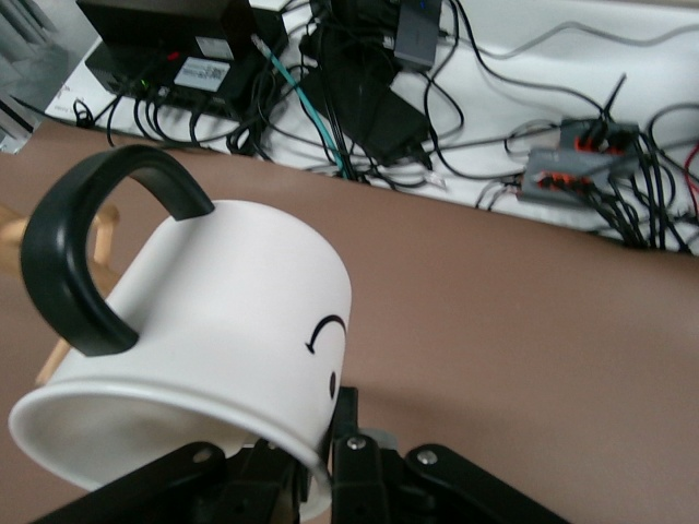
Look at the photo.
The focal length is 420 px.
- farther from lens, the cup at pixel (209, 354) or the surface at (178, 121): The surface at (178, 121).
- the surface at (369, 454) z distance from camera: 115 millimeters.
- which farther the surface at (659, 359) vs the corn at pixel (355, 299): Can't see any corn.
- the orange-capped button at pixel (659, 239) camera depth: Not in view.
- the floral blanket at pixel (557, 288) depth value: Floral blanket not visible.
- the surface at (630, 484) distance to camera: 401 millimeters.
